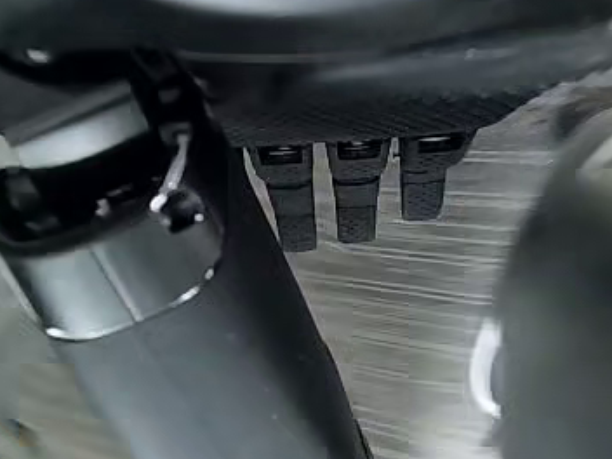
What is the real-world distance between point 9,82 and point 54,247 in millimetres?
17

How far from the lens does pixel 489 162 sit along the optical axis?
1.958ft

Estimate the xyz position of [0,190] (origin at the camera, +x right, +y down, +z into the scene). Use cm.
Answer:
(-3.5, -0.4, 6.1)

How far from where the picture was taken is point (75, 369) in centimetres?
6.2

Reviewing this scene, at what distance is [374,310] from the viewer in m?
0.698

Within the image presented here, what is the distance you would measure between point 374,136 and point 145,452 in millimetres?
54

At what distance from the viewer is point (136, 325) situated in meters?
0.059

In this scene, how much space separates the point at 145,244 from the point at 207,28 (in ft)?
0.073

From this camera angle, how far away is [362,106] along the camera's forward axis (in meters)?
0.067

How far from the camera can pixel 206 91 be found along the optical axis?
6.3 centimetres

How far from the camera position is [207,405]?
0.065 meters

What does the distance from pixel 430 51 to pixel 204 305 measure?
0.119 ft

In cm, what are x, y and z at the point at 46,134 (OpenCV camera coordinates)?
(-2.8, -1.0, 5.8)

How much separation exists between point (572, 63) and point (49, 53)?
0.054 m

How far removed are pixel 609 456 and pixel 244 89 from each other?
5.84 inches

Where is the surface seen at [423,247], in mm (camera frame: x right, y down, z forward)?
(142, 24, 652)

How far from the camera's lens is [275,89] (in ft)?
0.204

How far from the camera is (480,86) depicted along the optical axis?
0.204 ft
